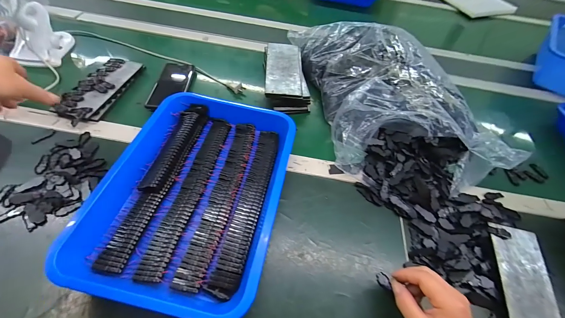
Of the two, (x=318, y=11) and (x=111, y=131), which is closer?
(x=111, y=131)

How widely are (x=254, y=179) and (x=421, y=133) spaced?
14.12 inches

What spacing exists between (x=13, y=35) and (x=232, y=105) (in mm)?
568

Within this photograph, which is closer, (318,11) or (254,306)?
(254,306)

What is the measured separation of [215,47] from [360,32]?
1.320 ft

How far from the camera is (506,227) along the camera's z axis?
1.298ft

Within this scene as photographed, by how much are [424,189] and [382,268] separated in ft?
0.543

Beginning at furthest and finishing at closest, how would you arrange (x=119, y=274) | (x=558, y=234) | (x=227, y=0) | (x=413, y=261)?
(x=227, y=0)
(x=558, y=234)
(x=413, y=261)
(x=119, y=274)

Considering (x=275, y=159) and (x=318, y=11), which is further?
(x=318, y=11)

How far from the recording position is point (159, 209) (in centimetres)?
38.6

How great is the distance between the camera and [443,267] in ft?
1.224

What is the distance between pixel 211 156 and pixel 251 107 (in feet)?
0.438

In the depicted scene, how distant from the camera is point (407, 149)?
498 millimetres

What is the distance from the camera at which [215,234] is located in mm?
364

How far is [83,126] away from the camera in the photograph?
474mm

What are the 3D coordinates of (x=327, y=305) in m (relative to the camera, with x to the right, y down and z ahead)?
(0.063, 0.206, 0.341)

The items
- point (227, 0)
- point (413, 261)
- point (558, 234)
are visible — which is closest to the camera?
point (413, 261)

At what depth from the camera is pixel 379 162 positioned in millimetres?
469

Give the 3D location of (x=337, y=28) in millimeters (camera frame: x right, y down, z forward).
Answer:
(141, -332, 621)

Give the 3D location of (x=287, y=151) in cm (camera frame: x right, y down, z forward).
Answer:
(0.9, -1.4, 43.3)

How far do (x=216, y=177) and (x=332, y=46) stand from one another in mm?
441

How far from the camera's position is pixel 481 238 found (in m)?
0.392

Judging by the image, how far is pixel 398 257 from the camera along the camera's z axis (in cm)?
38.8
